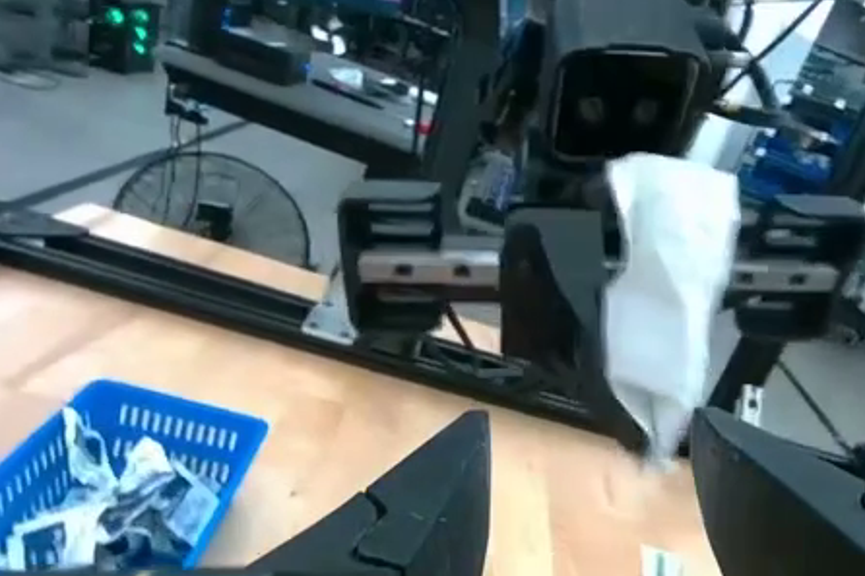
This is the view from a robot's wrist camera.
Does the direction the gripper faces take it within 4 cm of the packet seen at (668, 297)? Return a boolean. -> true
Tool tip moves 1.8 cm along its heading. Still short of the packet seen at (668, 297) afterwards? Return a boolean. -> true
